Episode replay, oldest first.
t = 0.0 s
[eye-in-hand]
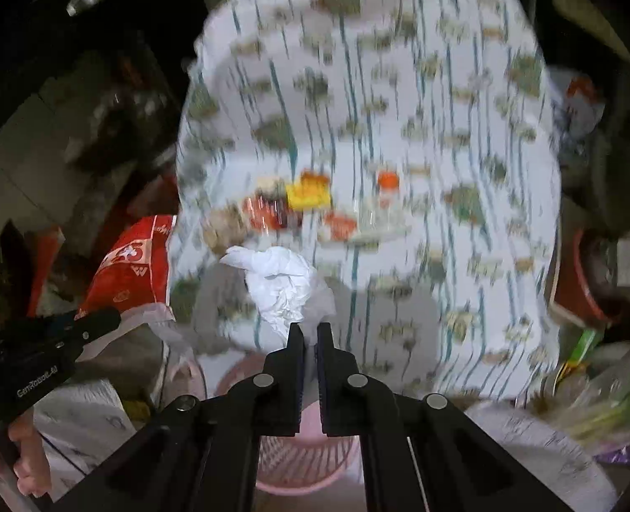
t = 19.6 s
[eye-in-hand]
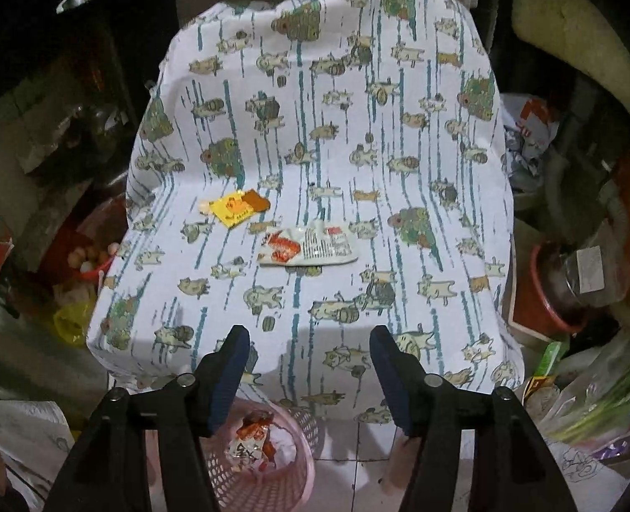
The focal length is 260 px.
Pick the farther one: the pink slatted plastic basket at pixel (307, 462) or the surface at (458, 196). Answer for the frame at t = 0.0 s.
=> the pink slatted plastic basket at pixel (307, 462)
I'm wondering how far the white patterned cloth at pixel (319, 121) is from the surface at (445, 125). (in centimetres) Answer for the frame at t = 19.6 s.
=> 20.0 centimetres
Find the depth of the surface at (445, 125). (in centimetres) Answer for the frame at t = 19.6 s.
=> 33.0 centimetres
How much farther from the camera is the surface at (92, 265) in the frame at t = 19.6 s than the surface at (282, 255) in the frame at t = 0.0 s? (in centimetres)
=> 29.4 centimetres
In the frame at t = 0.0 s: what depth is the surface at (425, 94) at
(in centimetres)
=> 30.0 centimetres
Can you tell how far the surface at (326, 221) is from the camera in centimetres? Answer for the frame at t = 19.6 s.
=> 34.4 centimetres
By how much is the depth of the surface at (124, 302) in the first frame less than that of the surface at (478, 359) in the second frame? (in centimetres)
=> 6.4 centimetres
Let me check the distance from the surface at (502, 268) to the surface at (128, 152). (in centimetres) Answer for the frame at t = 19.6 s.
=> 82.9 centimetres
